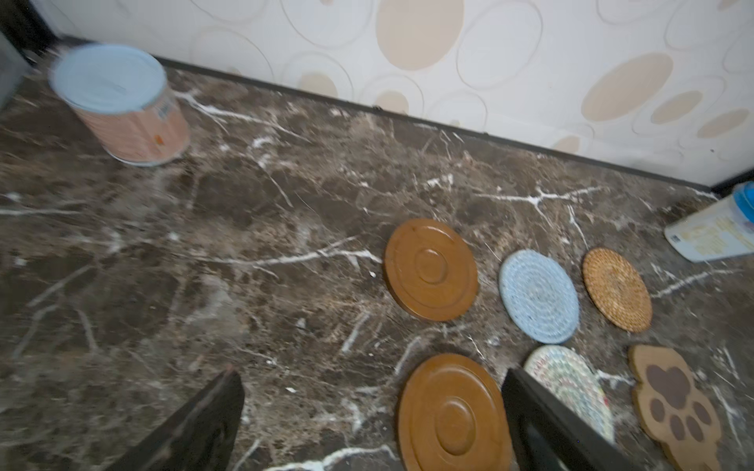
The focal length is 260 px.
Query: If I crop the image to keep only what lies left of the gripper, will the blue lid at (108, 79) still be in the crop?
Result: Yes.
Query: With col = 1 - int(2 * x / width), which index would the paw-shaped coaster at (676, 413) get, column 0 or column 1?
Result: Column 0.
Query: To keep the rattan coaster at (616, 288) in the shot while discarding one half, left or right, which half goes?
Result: Left.
